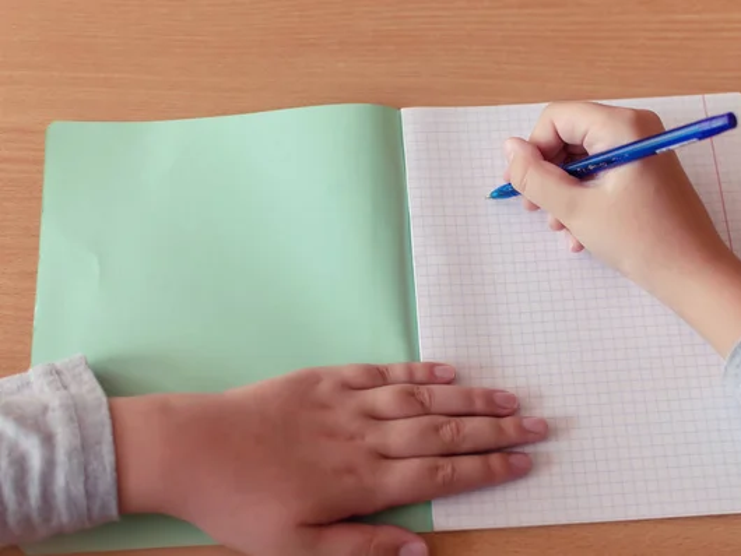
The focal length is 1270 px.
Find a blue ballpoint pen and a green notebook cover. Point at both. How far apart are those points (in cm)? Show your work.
Blue ballpoint pen: at (638, 148), depth ≈ 56.3 cm
Green notebook cover: at (224, 260), depth ≈ 60.2 cm
Offset in the image plane ≈ 19.6 cm
Depth offset = 60.2 - 56.3 = 3.9 cm
Total distance = √(offset in the image plane² + depth offset²) = √(19.6² + 3.9²) = 20.0 cm
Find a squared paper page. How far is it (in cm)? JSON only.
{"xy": [587, 333], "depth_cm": 59.7}
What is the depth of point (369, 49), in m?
0.650
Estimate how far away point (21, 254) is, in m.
0.599
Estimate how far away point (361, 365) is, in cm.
58.0
